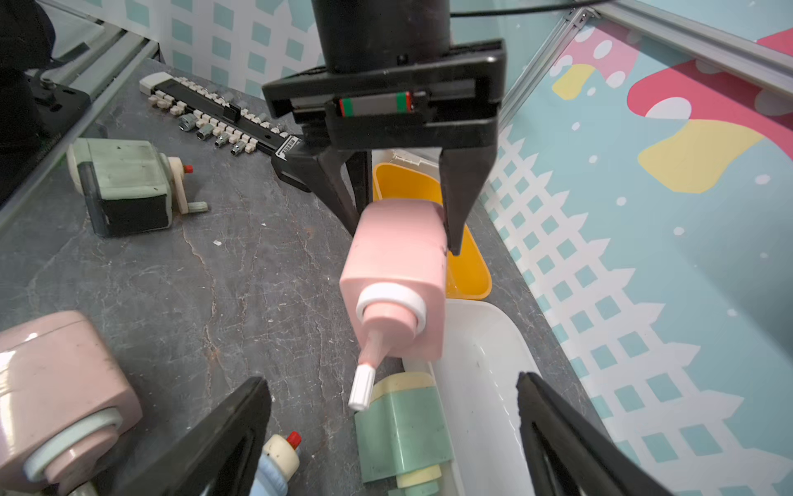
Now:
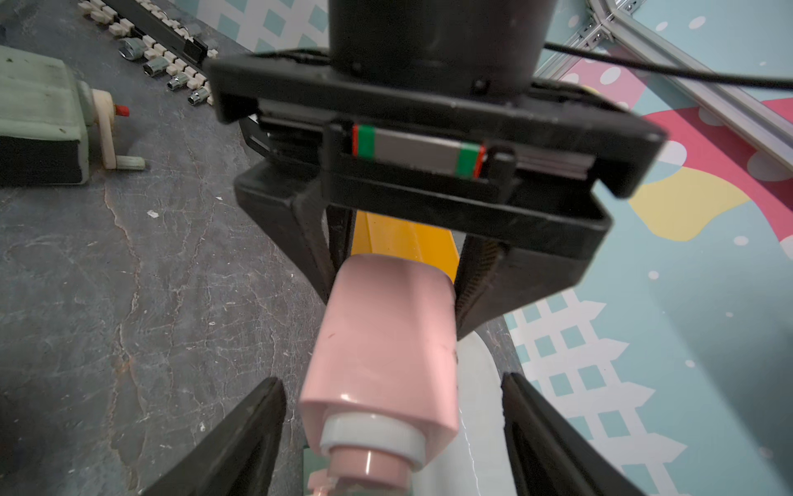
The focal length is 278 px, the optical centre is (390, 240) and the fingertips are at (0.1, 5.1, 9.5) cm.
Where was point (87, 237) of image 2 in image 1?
[176, 264]
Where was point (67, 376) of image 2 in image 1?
[176, 363]
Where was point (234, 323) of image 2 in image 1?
[287, 319]
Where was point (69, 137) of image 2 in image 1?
[160, 192]
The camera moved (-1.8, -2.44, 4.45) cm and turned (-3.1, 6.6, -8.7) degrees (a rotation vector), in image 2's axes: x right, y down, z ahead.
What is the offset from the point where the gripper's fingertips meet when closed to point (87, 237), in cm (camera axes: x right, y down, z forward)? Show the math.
Same point in image 1: (176, 264)
Lens distortion: small
With the camera's turn undone = (176, 264) rotated by (3.1, -6.6, 8.7) degrees = (120, 212)
Parallax in x = 120 − 87 = 33 px
Pixels from centre = 120 − 390 = -270 px
Depth = (focal length × move right − pixels from centre × move ahead) ÷ parallax = (278 × (-1.8) − (-270) × 4.45) ÷ 33 = (-500.4 − (-1201.5)) ÷ 33 = 701.1 ÷ 33 = 21.2 cm
Right of the camera = (x − centre x) × depth ÷ focal length = (87 − 390) × 21.2 ÷ 278 = -23.1 cm
Down from the camera = (y − centre y) × depth ÷ focal length = (237 − 240) × 21.2 ÷ 278 = -0.2 cm
Offset = (right, down, depth) − fingertips = (-23.1, -0.2, 21.2) − (0.1, 5.1, 9.5) = (-23.2, -5.3, 11.7) cm
Between the fingers? no
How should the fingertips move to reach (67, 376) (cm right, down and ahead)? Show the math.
Same point in image 1: (176, 363)
Lens distortion: small
With the camera's turn undone = (176, 363) rotated by (3.1, -6.6, 8.7) degrees = (108, 319)
Parallax in y = 319 − 376 = -57 px
Pixels from centre = 319 − 240 = 79 px
Depth = (focal length × move down − pixels from centre × move ahead) ÷ parallax = (278 × (-2.44) − 79 × 4.45) ÷ (-57) = (-678.32 − 351.55) ÷ (-57) = -1029.87 ÷ (-57) = 18.1 cm
Right of the camera ≈ -21.2 cm
Down from the camera ≈ 8.4 cm
Offset = (right, down, depth) − fingertips = (-21.2, 8.4, 18.1) − (0.1, 5.1, 9.5) = (-21.3, 3.3, 8.6) cm
Between the fingers? no
